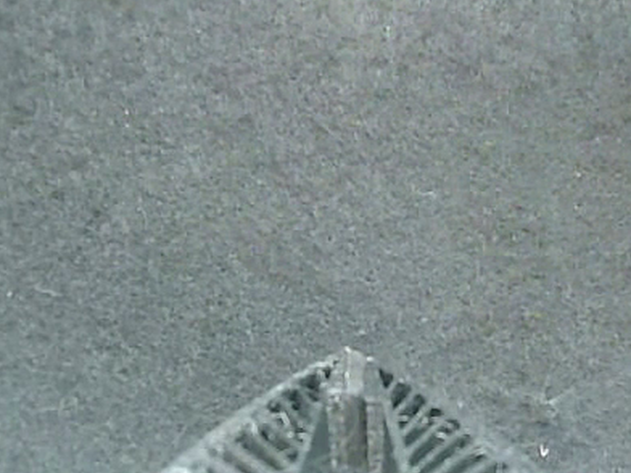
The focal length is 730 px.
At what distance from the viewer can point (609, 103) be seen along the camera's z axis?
5.87 inches

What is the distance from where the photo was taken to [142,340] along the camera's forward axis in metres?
0.152

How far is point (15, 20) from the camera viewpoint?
169 millimetres

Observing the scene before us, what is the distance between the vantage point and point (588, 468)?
137 millimetres

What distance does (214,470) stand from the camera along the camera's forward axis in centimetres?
9.9

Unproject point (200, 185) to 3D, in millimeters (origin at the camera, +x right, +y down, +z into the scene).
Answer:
(-24, -11, 157)

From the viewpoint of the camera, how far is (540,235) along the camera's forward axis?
146mm

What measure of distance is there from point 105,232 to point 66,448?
44 millimetres

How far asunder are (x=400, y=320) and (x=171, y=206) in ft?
0.175

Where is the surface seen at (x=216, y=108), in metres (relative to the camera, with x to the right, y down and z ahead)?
(-0.021, -0.027, 0.160)

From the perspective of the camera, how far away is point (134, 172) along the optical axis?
0.159m

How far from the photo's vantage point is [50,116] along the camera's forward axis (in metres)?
0.164

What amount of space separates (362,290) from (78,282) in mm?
59

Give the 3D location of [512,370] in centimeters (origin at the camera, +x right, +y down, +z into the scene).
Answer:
(3.9, 2.7, 14.2)

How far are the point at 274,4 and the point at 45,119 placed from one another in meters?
0.055

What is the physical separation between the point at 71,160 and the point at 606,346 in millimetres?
117

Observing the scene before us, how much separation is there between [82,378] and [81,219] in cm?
3.3

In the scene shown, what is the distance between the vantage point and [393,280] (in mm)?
148
